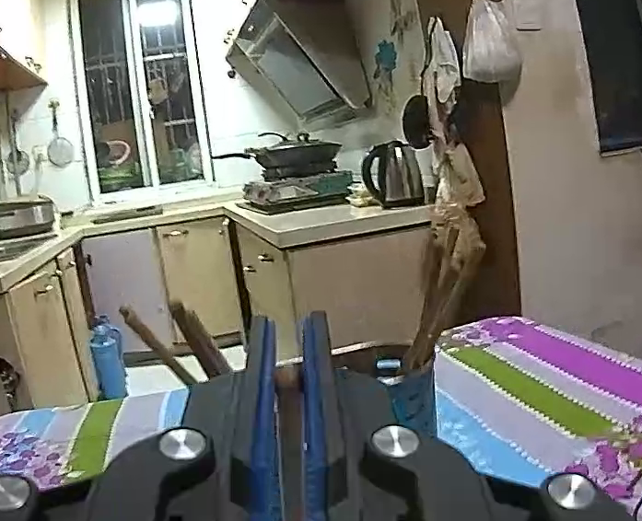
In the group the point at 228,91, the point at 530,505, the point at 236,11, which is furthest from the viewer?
the point at 228,91

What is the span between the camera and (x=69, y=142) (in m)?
3.033

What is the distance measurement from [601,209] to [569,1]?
2.032 ft

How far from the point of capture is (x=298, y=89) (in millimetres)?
2521

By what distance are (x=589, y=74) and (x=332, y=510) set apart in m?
1.704

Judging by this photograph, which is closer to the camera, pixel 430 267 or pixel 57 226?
pixel 430 267

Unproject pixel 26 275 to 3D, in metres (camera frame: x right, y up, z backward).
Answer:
(-0.916, -0.066, -1.602)

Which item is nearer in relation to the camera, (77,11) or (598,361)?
(598,361)

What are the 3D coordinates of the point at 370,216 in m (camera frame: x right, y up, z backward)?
(0.145, 0.126, -1.639)

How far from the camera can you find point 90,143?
3.153 meters

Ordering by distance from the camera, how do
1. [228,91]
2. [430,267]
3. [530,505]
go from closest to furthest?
[530,505] < [430,267] < [228,91]

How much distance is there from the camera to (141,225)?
110.66 inches

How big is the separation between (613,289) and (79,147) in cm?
285.9

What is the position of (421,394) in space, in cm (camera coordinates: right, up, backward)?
(6.4, -8.5, -34.8)

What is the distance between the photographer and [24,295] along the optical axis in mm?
1538

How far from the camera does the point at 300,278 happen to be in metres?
1.590

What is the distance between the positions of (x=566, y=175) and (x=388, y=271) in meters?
0.584

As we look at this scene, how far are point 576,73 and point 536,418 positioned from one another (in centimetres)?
127.6

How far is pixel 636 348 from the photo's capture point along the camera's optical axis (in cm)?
165.7

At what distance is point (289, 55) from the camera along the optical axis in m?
2.302

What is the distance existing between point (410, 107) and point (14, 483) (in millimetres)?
1490

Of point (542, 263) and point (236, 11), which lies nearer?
point (542, 263)

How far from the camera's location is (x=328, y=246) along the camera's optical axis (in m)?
1.594
